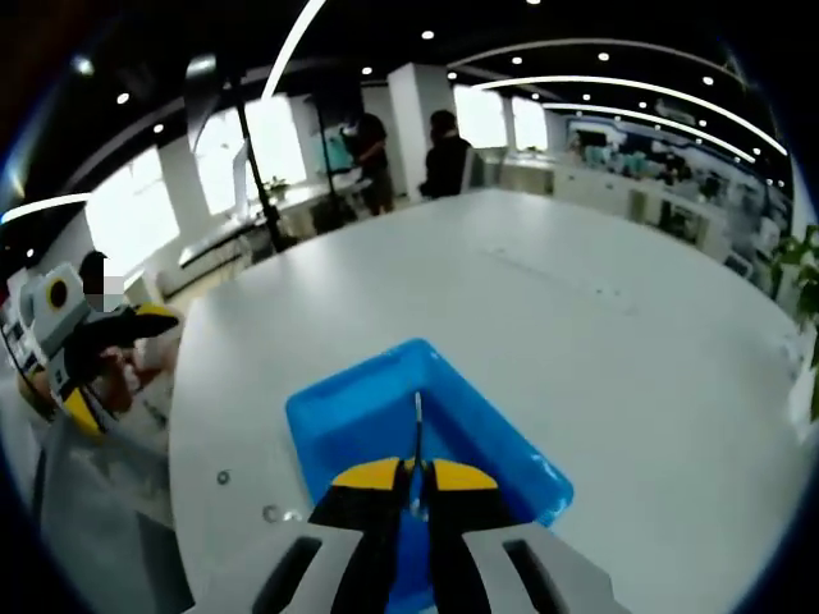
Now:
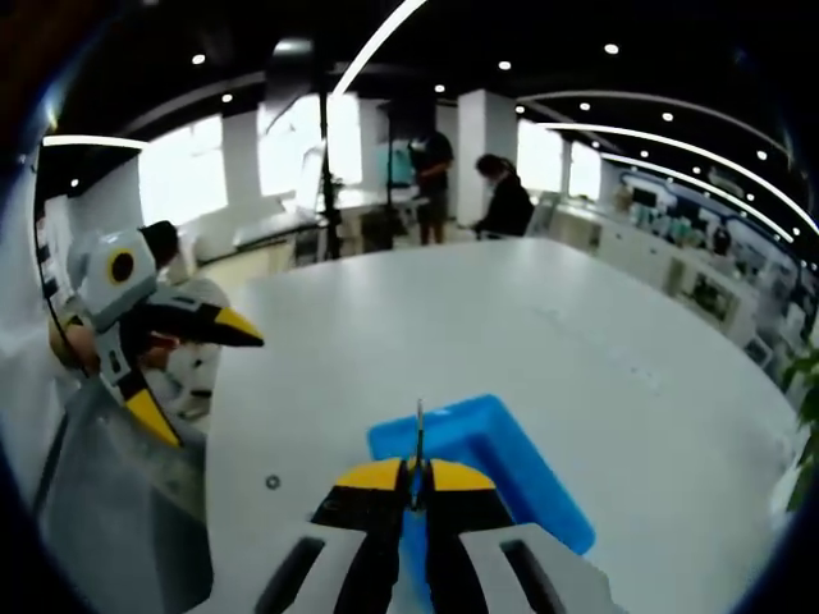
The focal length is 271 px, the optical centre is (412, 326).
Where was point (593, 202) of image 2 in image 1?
[542, 152]
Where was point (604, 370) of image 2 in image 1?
[565, 295]
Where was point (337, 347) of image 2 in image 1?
[278, 331]
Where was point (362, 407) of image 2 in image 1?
[302, 382]
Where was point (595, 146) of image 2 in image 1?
[535, 98]
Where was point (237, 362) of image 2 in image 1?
[192, 367]
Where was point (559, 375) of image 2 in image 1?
[513, 308]
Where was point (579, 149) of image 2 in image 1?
[519, 103]
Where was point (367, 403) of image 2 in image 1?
[306, 377]
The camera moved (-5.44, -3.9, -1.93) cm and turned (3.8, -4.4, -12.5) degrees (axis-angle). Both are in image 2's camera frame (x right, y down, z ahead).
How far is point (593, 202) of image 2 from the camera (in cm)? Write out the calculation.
Same point in image 1: (542, 152)
Lens distortion: too large to triangulate
Depth by eye ≈ 379.4 cm
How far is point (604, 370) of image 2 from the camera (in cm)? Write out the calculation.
Same point in image 1: (565, 295)
Lens distortion: too large to triangulate
Depth by eye ≈ 33.7 cm
